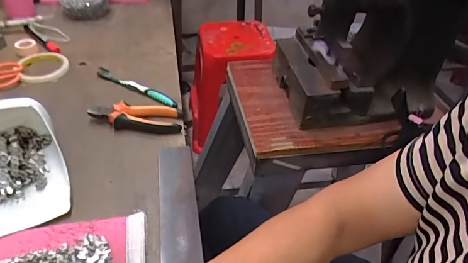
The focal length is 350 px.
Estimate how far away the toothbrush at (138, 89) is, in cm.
66.1
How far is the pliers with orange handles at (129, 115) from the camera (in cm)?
59.2
